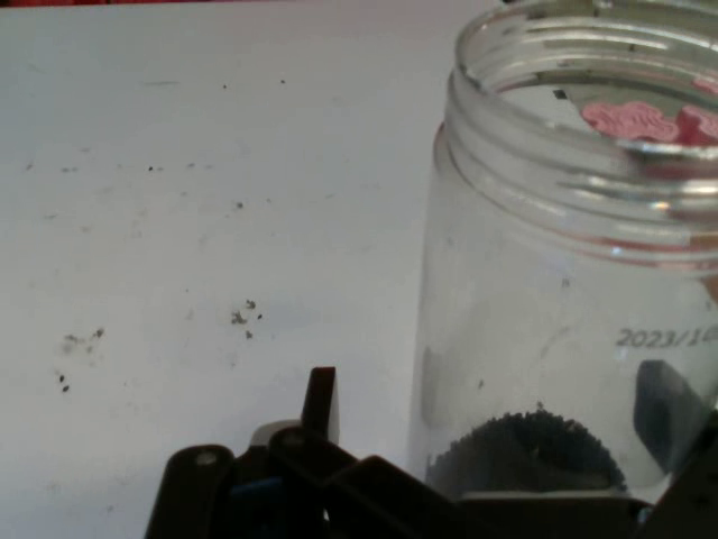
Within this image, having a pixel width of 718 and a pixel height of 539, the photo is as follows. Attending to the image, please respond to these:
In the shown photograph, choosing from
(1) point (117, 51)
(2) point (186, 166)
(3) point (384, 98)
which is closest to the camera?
(2) point (186, 166)

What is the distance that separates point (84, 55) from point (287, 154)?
0.228m

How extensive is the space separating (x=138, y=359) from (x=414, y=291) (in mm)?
133

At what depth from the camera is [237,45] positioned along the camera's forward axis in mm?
564

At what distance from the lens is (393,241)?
365 mm

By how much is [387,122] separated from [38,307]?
0.251 m

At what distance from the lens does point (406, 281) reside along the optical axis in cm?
34.1

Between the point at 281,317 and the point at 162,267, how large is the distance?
73 mm

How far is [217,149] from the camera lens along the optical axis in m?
0.439

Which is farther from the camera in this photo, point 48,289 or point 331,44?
point 331,44

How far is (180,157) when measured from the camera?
1.411 ft

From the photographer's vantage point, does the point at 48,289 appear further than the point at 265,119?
No

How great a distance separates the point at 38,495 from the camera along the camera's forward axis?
251 millimetres

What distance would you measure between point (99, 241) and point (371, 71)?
0.260 m

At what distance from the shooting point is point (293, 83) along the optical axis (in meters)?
0.511

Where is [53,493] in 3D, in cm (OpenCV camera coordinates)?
(-11.2, 8.3, 25.2)

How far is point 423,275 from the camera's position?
33.0cm

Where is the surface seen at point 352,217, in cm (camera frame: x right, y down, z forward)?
(-0.3, -3.0, 38.3)

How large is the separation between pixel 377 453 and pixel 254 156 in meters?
0.232

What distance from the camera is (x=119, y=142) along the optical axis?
444 millimetres

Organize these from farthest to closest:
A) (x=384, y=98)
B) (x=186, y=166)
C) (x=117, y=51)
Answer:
(x=117, y=51) → (x=384, y=98) → (x=186, y=166)

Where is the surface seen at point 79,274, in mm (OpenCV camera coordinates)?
(-141, 3, 345)
